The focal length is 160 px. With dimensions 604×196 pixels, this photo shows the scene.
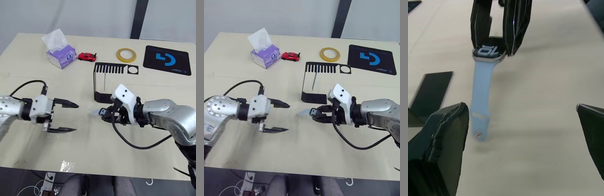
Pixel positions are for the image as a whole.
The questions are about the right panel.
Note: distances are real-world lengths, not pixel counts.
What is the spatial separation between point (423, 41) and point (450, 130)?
380 mm

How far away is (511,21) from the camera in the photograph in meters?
0.141

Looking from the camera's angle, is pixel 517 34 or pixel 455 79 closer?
pixel 517 34

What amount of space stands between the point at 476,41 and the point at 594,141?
145 millimetres

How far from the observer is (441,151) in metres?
0.060

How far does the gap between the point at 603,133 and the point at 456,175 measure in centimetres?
7.2

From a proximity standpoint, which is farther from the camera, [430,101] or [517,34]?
[430,101]

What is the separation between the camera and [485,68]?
6.28 inches

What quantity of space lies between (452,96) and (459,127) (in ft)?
0.587

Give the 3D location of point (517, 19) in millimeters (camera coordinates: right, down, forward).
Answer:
(10, -71, 143)

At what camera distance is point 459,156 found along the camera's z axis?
0.262ft

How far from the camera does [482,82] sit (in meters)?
0.164

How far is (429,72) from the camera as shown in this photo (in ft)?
0.965

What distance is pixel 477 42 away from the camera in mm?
173

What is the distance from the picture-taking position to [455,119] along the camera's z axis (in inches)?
2.97

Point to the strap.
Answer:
(481, 102)

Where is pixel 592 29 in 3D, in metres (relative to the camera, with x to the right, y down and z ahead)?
(0.171, -0.134, 0.308)
